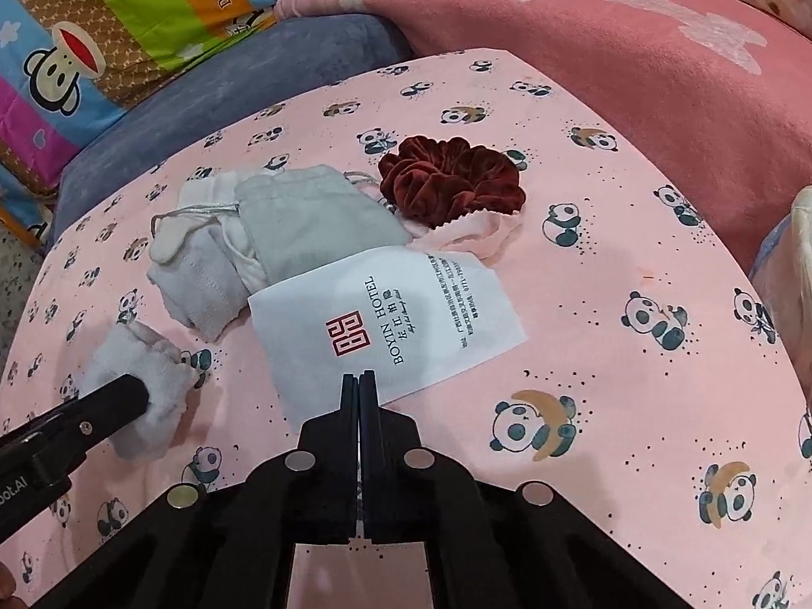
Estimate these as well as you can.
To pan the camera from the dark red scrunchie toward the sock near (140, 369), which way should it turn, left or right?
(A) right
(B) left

B

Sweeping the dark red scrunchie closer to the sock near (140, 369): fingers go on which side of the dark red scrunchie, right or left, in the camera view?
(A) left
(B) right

B

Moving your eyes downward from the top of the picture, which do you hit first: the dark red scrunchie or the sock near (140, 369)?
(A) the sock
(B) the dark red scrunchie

B

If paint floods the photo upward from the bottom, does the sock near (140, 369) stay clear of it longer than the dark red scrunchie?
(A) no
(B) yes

A

